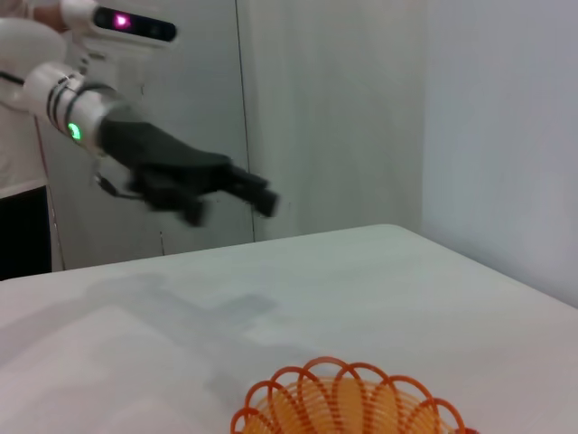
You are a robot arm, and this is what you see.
the depth at the point at (204, 125)?
72.3 in
Could you estimate how far the point at (59, 363) is from the camera?
20.1 in
Between the point at (382, 200) and the point at (439, 197), which is nearer the lens?
The point at (439, 197)
Give me the range from the camera to the point at (291, 52).
54.7 in
